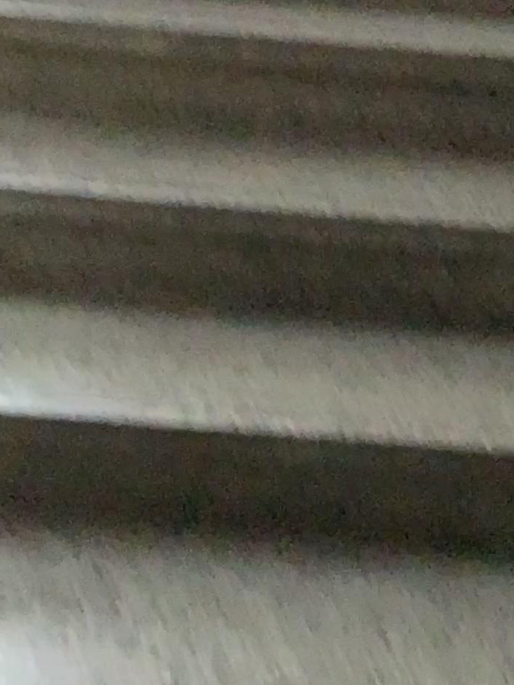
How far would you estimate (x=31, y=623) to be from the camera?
1222 millimetres

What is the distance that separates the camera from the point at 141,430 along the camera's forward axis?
4.45 ft

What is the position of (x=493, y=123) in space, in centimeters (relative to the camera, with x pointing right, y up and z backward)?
(36, 33, -176)

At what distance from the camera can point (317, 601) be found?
50.2 inches

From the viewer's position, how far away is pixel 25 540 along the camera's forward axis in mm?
1357

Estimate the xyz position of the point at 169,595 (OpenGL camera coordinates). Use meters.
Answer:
(-0.09, -0.27, -1.27)

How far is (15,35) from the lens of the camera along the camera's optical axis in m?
1.80

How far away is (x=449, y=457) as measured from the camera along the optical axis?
1.32 m

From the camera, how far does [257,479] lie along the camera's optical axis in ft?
4.53

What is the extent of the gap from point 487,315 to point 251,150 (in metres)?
0.43

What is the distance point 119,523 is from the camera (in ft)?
4.54

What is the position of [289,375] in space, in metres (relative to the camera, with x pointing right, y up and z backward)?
(0.04, -0.04, -1.42)

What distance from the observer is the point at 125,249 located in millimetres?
1613
